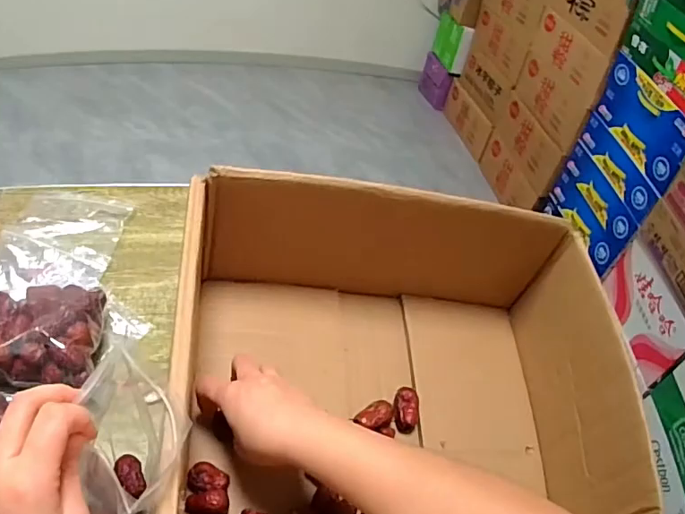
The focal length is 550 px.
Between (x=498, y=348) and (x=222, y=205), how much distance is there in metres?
0.37

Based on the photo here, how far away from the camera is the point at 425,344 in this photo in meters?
0.63

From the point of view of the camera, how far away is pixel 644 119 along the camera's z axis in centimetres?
148.1

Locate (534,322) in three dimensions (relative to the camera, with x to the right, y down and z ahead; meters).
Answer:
(0.241, 0.070, 0.647)

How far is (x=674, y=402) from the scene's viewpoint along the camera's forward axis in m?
1.29

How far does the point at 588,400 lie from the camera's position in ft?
1.73

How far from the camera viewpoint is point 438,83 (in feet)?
8.64

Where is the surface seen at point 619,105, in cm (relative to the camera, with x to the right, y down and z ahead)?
(92.4, -49.9, 157.9)

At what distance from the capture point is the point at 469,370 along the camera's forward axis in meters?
0.62

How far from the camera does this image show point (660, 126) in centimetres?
143.0

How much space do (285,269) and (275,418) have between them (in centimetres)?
22.6

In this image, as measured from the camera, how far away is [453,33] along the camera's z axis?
2.48 metres

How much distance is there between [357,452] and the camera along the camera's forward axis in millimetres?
357

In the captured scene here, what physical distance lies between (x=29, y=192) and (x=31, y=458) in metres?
0.55

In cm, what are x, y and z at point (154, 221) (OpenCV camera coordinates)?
(-23.9, -4.9, 68.0)
